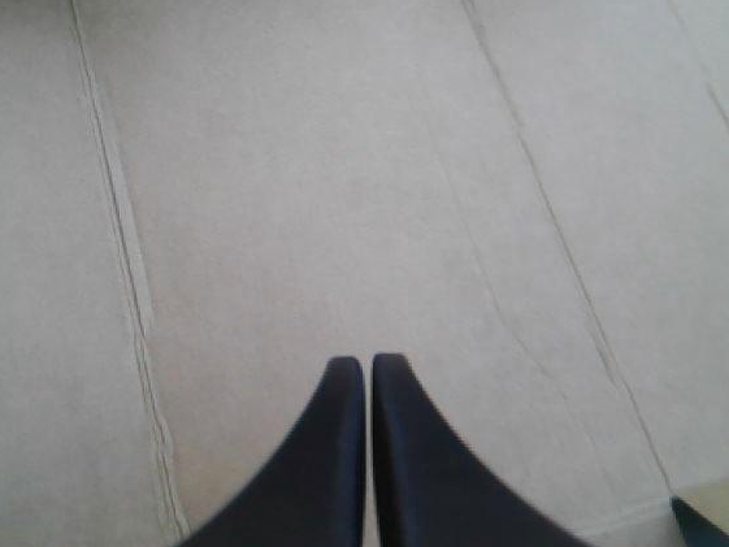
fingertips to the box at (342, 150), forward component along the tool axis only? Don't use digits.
eighteen centimetres

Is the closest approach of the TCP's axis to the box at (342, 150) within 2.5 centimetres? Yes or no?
yes

